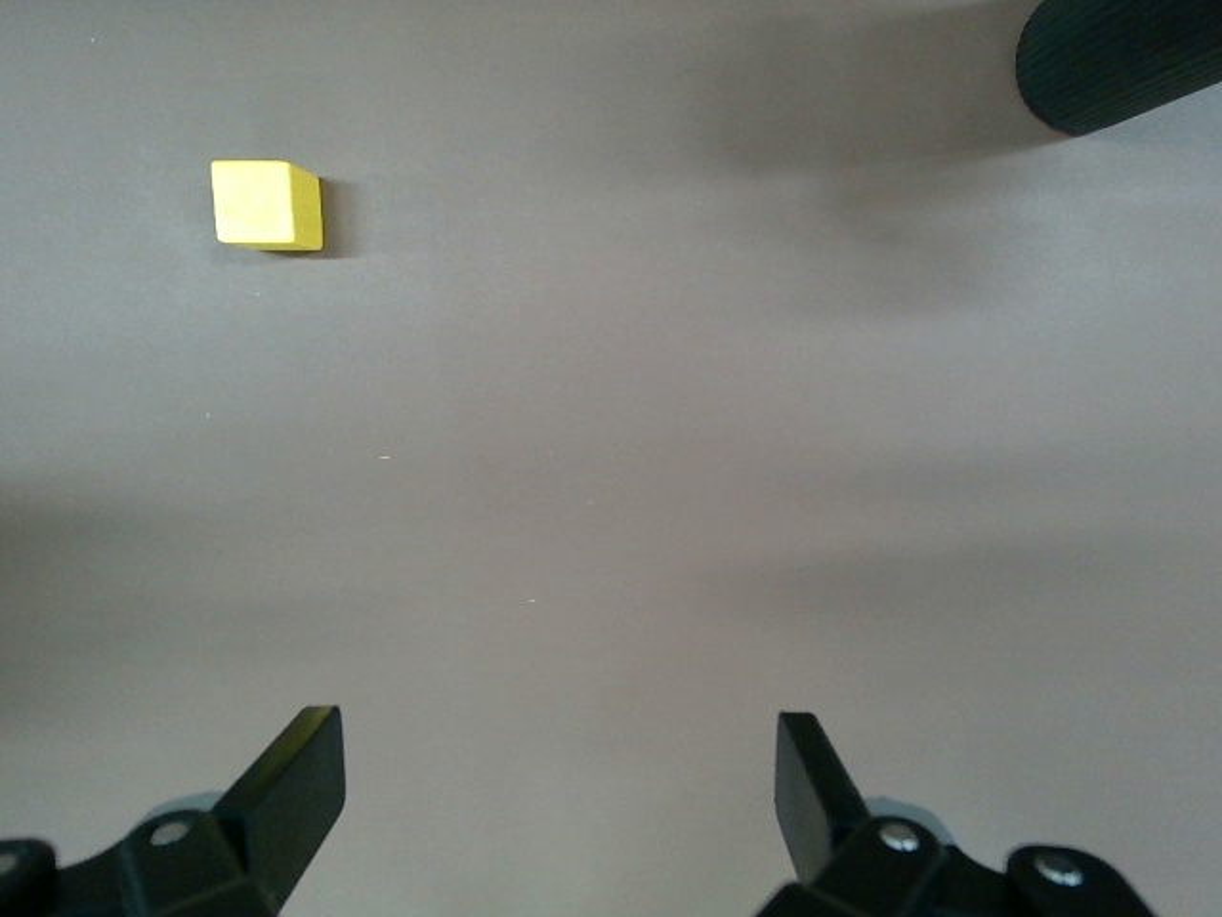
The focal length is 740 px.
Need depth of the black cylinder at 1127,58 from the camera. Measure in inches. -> 15.5 in
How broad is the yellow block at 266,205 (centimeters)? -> 6.5 cm
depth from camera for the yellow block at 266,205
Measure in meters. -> 0.455 m
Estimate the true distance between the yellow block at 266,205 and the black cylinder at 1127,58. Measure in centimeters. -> 49.8 cm
